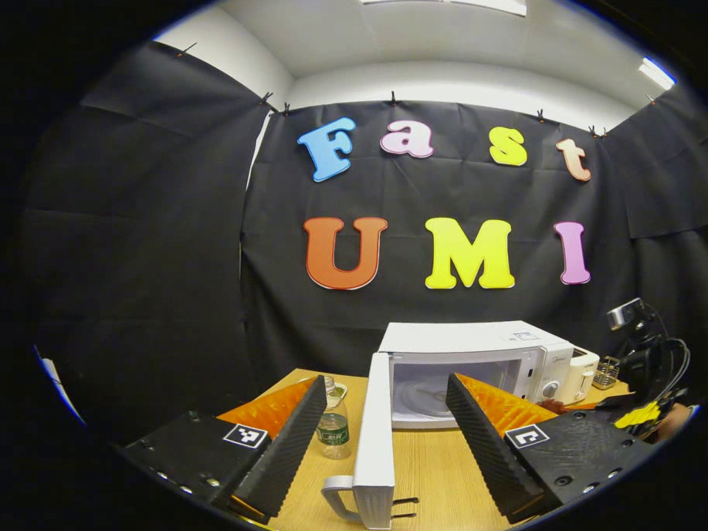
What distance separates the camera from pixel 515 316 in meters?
0.742

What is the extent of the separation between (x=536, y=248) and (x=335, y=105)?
46.49 inches

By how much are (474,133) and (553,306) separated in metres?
0.898

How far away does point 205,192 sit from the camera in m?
0.742

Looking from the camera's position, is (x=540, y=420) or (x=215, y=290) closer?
(x=540, y=420)

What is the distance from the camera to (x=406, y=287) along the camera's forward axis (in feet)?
2.792

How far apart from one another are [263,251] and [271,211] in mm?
188

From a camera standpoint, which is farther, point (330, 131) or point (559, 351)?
point (330, 131)

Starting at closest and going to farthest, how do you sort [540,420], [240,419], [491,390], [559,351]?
1. [540,420]
2. [240,419]
3. [491,390]
4. [559,351]

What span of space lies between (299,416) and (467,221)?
911mm

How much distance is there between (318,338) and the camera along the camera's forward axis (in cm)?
87.9

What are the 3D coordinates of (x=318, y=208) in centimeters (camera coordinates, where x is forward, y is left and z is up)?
(93.6, 14.3, 25.3)

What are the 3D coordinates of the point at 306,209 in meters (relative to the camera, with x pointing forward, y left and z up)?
(0.939, 0.190, 0.248)

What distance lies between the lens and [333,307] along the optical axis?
0.880 m

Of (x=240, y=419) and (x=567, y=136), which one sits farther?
(x=567, y=136)

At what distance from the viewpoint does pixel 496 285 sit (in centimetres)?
78.1

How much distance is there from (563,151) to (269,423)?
142.2cm

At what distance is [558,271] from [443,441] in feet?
2.635

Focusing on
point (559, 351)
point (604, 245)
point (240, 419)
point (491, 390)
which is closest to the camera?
point (240, 419)

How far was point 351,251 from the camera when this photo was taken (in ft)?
2.949

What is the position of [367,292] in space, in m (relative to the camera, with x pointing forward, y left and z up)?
(0.870, -0.048, -0.110)

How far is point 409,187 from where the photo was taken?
2.914ft

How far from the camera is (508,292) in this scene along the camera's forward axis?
76.4cm
